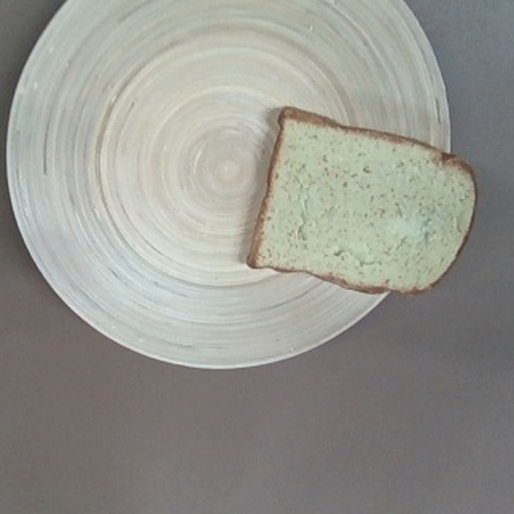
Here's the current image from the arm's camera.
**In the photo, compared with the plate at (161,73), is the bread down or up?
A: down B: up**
A

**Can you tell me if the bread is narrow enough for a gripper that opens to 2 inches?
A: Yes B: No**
B

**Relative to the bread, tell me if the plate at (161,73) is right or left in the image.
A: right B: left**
B

